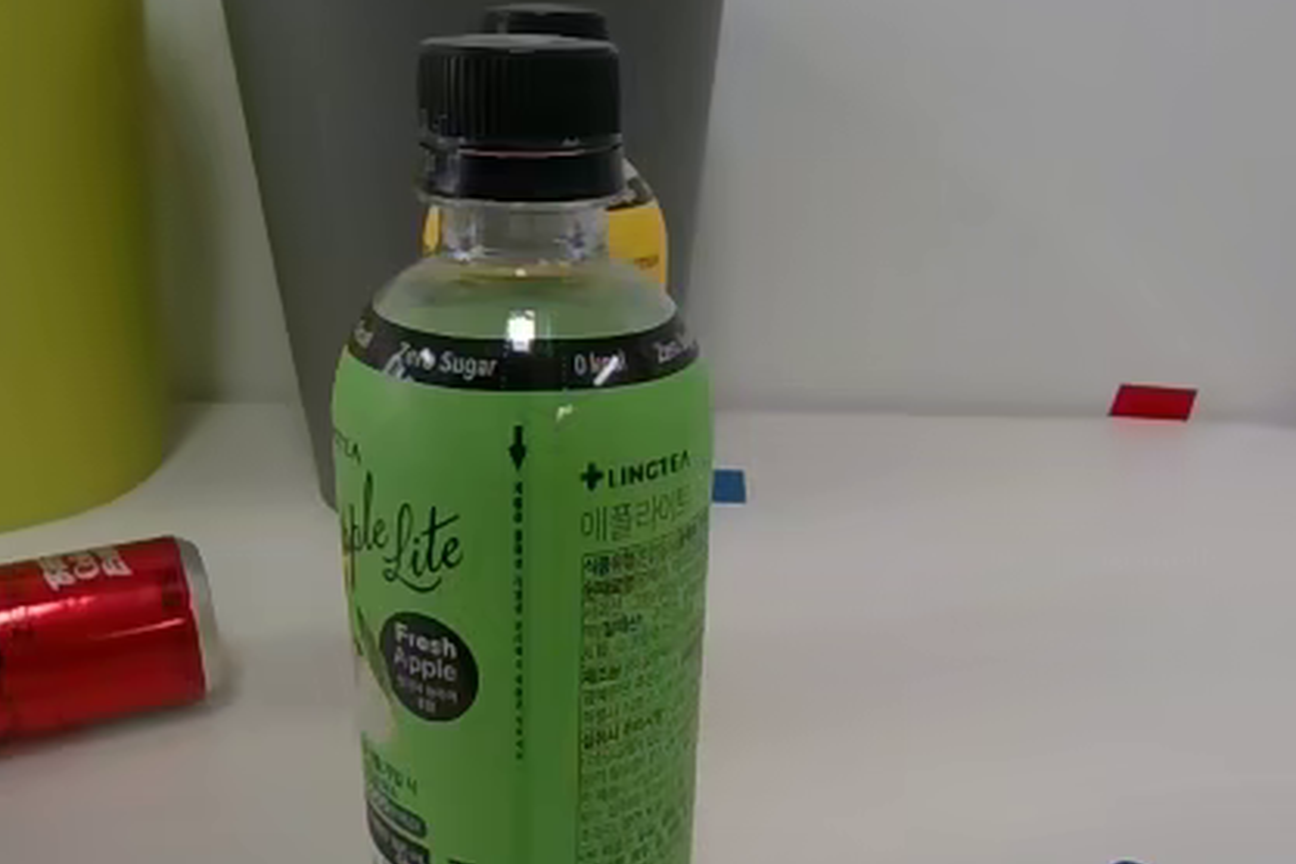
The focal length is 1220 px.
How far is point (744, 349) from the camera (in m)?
0.636
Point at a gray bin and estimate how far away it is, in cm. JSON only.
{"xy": [324, 41], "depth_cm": 40.3}
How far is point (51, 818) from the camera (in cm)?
33.7
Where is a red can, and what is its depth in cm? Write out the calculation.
Position in the image: (85, 635)
Endpoints: (41, 557), (70, 726)
Size in pixels = √((70 − 41)² + (726 − 557)²) = 171 px
Real size ≈ 5.1 cm
Distance from the camera = focal length × real size / size in pixels = 1220 × 5.1 / 171 = 36.4 cm
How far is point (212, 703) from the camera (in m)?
0.390
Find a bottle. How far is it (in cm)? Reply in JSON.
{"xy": [520, 455], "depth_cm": 17.3}
